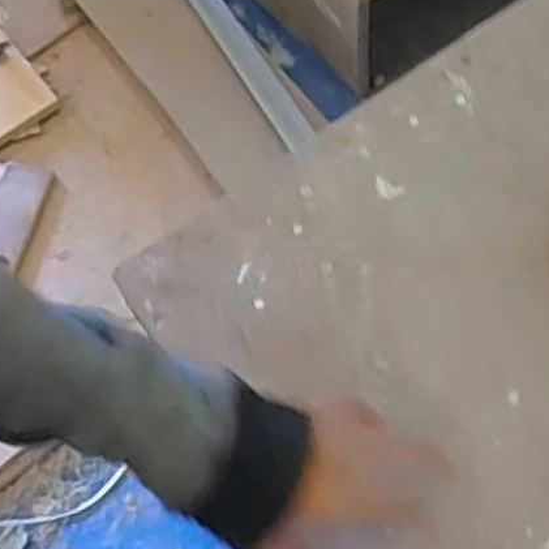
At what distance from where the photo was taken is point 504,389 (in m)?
0.638

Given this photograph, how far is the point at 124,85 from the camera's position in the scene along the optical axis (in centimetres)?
146.4

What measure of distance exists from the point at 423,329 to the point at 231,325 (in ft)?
0.479

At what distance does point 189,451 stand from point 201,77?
3.613 feet

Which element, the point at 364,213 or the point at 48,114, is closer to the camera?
the point at 364,213

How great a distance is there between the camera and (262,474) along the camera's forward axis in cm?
58.6

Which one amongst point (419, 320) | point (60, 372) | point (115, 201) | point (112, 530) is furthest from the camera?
point (115, 201)

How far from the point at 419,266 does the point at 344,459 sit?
7.75 inches

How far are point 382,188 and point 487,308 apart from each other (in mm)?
131

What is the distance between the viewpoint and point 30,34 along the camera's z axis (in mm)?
1491

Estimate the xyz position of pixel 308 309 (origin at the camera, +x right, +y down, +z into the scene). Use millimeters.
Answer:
(26, 27, 678)

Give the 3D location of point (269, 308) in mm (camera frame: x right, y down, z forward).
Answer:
(-4, 26, 682)

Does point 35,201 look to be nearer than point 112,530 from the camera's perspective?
No

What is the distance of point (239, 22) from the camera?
1502 millimetres

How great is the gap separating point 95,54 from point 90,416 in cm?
114.6

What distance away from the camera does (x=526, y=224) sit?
27.17 inches

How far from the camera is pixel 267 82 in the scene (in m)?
1.499

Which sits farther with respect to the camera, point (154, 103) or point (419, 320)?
point (154, 103)

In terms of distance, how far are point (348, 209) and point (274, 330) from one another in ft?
0.394

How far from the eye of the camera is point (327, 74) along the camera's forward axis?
4.854ft

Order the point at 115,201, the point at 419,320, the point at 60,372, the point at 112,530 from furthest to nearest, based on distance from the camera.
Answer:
the point at 115,201
the point at 112,530
the point at 419,320
the point at 60,372

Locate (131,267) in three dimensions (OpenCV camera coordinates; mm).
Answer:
(-117, -5, 716)

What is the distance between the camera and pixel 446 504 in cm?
61.2
